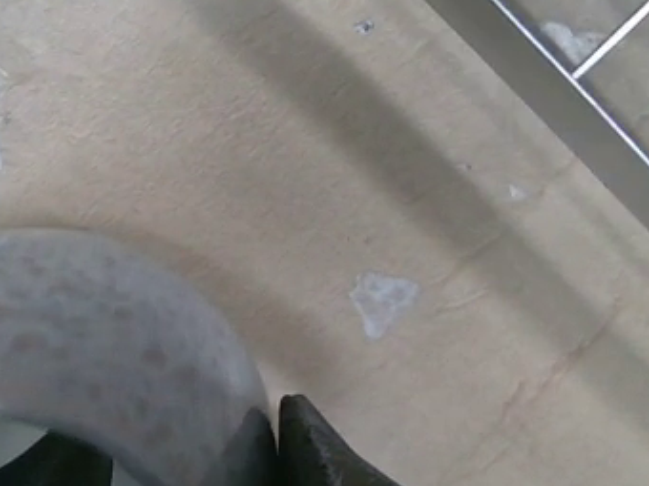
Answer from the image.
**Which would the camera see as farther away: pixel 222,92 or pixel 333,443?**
Pixel 222,92

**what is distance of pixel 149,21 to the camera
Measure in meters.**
0.166 meters

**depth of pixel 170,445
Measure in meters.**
0.102 meters

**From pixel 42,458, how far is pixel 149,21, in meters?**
0.103 meters

